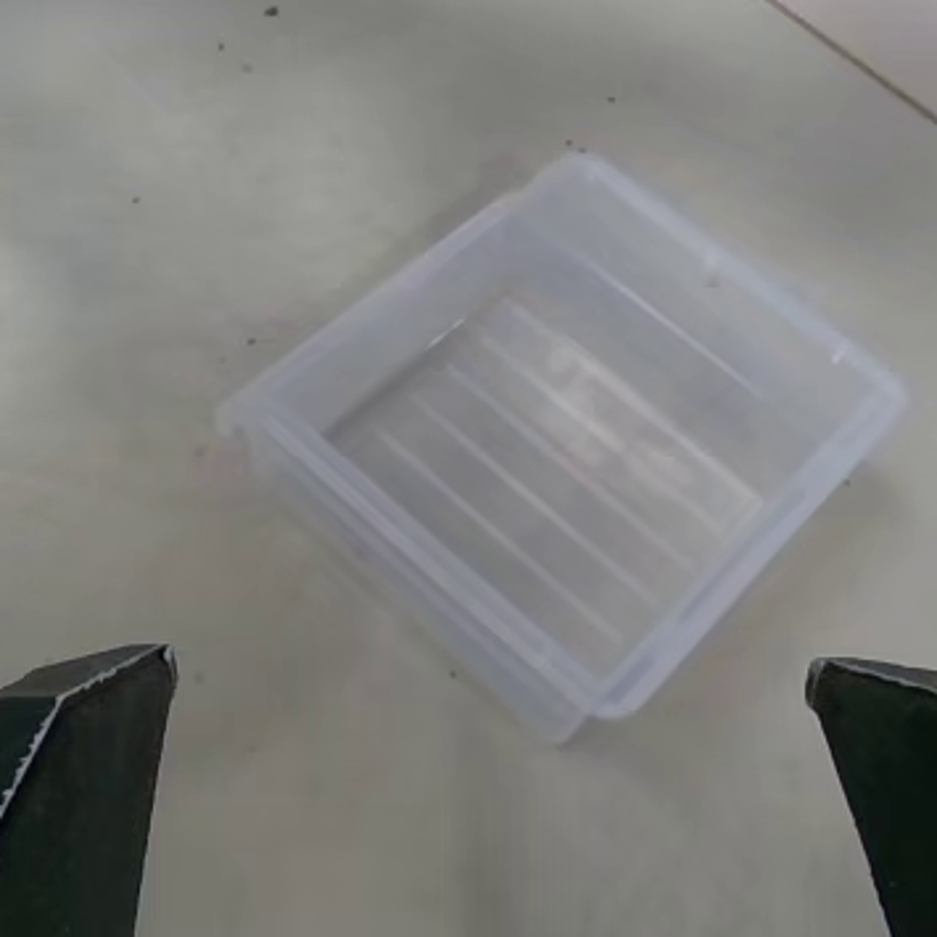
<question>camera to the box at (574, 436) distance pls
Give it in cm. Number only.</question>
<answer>24.7</answer>
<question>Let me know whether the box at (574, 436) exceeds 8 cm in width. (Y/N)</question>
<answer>Y.</answer>
